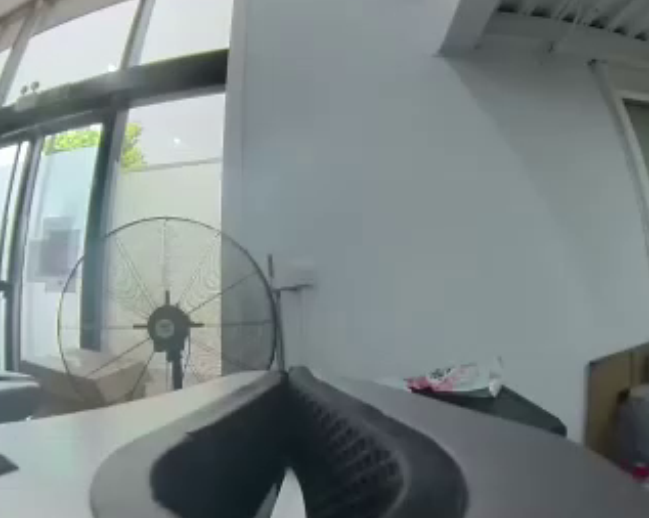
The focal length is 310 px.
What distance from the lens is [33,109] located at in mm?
1711

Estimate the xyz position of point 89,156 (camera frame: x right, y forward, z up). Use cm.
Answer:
(-173.0, 179.7, 71.9)

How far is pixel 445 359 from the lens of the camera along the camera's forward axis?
53.64 inches

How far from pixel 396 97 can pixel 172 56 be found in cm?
175.8

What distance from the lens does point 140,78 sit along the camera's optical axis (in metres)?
1.780

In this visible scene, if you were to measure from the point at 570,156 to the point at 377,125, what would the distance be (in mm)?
1175

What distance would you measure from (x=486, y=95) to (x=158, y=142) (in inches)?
82.91

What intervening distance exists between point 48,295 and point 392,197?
2.333 m

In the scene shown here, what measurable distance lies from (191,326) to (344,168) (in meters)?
0.986

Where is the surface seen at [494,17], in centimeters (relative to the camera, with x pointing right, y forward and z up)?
(114.8, 151.5, 149.3)

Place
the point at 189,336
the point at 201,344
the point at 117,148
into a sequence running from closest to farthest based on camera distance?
1. the point at 189,336
2. the point at 201,344
3. the point at 117,148

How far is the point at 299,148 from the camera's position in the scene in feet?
4.785

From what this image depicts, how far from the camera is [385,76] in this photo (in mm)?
1514

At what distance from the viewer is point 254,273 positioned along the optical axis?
1.394m

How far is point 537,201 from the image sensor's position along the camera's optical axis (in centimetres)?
147.1

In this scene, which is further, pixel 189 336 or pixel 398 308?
pixel 398 308

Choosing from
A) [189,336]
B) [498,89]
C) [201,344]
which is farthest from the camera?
[498,89]

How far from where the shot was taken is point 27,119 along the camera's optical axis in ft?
5.715

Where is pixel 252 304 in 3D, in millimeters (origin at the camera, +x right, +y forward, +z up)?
(-322, 1379, -209)

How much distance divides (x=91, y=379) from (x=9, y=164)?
2.195 meters

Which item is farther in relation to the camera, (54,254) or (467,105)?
(54,254)

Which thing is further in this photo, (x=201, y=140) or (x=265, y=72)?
(x=201, y=140)

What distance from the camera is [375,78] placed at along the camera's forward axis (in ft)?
4.959
